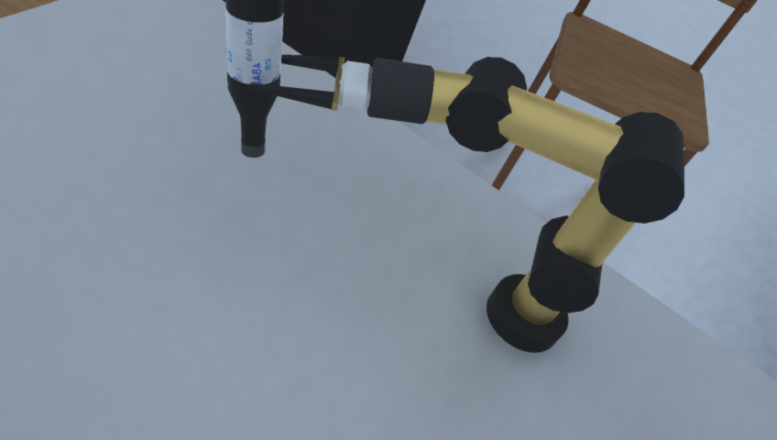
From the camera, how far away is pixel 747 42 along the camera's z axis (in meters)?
3.455

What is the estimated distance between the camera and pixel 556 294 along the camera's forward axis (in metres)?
0.762

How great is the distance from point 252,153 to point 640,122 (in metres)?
0.449

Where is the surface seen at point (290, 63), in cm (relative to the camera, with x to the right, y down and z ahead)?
(-11.7, -18.5, 77.7)

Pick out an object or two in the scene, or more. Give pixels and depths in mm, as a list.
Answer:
- bottle (253, 64): 711 mm

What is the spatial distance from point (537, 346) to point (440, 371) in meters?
0.135

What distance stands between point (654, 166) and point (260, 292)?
45.1cm

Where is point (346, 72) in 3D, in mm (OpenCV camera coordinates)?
(-48, -168, 750)

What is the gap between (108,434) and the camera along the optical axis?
618 mm

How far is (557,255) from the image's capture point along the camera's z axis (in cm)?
74.2

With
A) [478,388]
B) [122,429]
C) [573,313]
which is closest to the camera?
[122,429]

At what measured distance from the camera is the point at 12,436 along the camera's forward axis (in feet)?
1.940

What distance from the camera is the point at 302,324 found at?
2.499ft

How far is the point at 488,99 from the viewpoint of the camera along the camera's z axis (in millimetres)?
721

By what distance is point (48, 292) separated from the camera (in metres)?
0.692

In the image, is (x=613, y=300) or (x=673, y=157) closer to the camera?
(x=673, y=157)

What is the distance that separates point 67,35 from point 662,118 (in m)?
0.824
